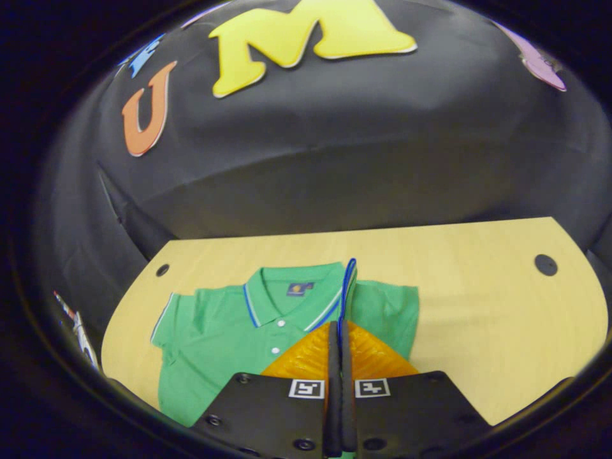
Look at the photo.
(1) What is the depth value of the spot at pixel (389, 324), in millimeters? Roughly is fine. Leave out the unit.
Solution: 205
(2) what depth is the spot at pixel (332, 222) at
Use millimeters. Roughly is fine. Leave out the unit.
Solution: 397
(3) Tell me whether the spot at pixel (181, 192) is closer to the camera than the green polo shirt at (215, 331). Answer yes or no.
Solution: no
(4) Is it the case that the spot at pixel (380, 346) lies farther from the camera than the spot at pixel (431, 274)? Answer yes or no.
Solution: no
